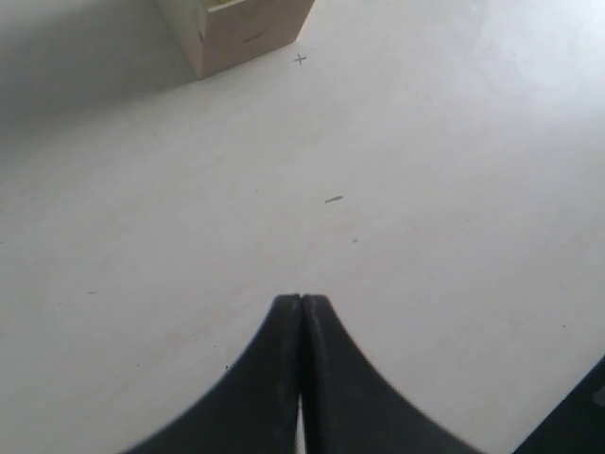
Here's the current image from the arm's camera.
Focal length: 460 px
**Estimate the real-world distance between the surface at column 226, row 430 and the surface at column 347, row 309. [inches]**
10.3 inches

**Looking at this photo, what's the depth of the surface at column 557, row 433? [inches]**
13.3 inches

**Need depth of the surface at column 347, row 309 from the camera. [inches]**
12.4 inches

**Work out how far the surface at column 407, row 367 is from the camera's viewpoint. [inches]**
12.6 inches

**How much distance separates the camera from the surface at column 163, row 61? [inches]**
12.5 inches

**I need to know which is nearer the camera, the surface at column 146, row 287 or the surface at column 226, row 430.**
The surface at column 226, row 430

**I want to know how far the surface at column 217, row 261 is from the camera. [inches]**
11.8 inches

